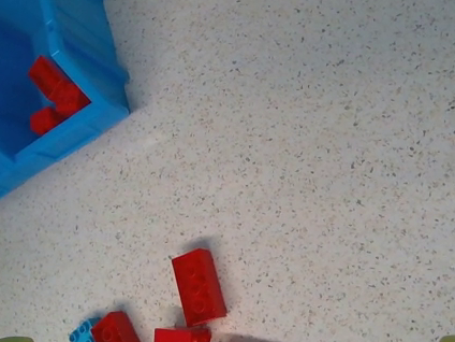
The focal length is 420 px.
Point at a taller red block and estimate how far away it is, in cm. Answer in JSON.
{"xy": [116, 339], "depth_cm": 40.8}
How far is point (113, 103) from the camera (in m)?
0.425
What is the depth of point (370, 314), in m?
0.327
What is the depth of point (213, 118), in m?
0.427
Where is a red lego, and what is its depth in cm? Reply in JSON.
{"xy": [195, 269], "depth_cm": 38.2}
